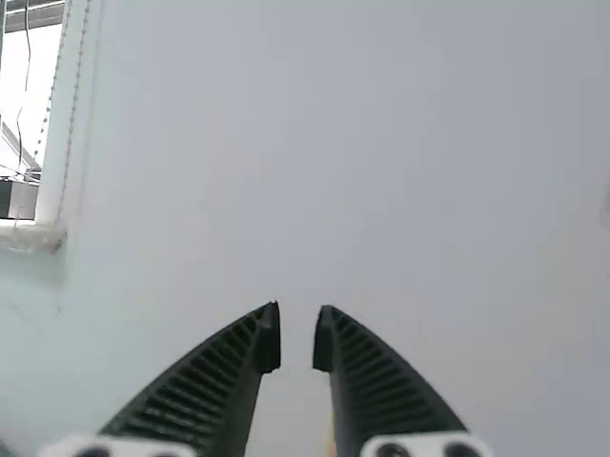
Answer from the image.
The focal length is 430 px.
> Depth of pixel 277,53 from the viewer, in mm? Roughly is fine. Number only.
388
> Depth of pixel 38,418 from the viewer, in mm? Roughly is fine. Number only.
481
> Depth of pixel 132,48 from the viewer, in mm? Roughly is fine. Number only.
457
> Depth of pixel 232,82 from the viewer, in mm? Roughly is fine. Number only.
406
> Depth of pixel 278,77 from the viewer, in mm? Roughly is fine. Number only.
385
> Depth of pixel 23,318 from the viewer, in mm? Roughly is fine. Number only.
501
